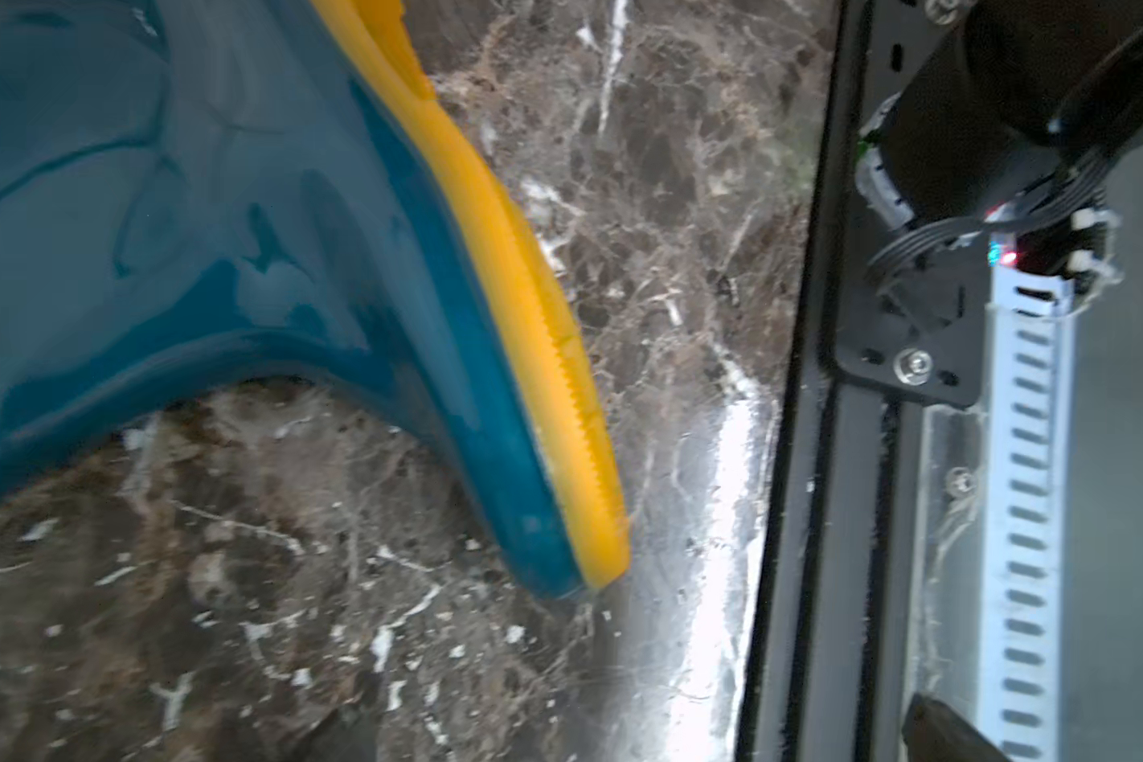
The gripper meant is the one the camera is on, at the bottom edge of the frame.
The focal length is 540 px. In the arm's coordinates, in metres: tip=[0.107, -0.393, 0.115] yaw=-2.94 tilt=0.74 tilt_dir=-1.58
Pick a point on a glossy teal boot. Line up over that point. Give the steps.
Glossy teal boot: at (94, 284)
Where the gripper would land: (582, 649)
Error right in the picture ~ -0.141 m
Error up in the picture ~ 0.097 m
Picture right, in the arm's axes = (cos(yaw), sin(yaw)) = (cos(-2.94), sin(-2.94)) = (-0.980, -0.200)
Picture up, in the arm's axes = (-sin(yaw), cos(yaw)) = (0.200, -0.980)
Move = error right * picture right + error up * picture up = -0.141 * (-0.980, -0.200) + 0.097 * (0.200, -0.980) = (0.158, -0.067) m
Goal = tip + move = (0.107, -0.393) + (0.158, -0.067) = (0.265, -0.460) m
Distance to move = sqrt(0.158**2 + (-0.067)**2) = 0.172 m
Already lined up (within 0.02 m)? 0.172 >= 0.02, so no
